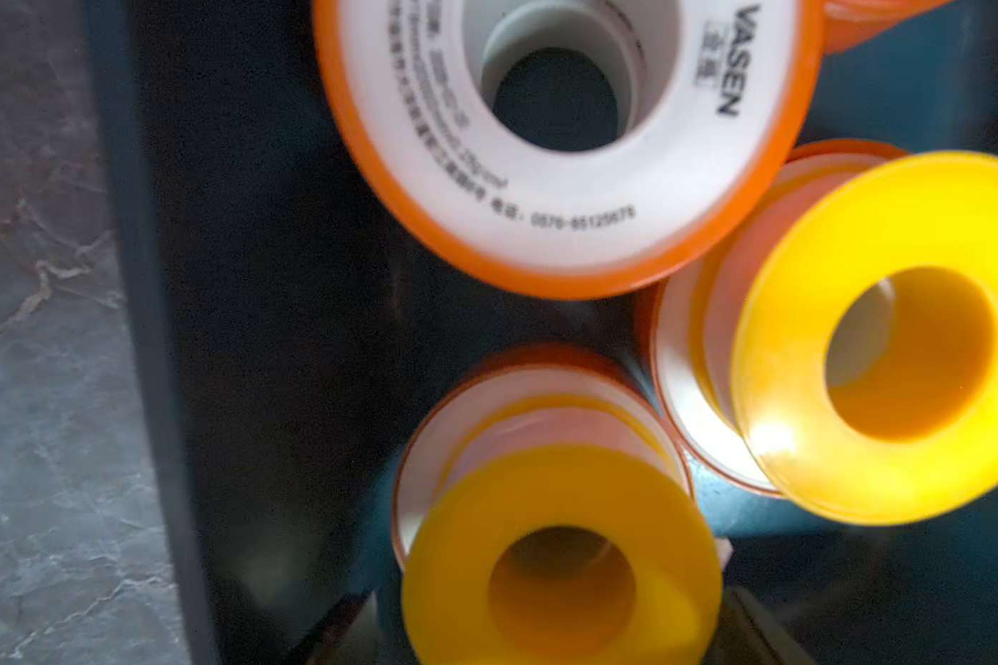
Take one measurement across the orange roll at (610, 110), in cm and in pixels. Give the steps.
True size: about 6.7 cm
Edge pixels: (331, 110), (807, 110)
Size in the image = 807 - 331 = 476 px
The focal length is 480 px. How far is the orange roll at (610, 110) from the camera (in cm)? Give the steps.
Depth = focal length * true size / size in the image = 480 * 6.7 / 476 = 6.8 cm
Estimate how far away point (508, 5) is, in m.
0.080
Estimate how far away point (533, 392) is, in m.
0.103
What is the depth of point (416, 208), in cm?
7.0
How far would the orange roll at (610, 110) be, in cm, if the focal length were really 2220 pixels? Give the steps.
Depth = focal length * true size / size in the image = 2220 * 6.7 / 476 = 31.2 cm
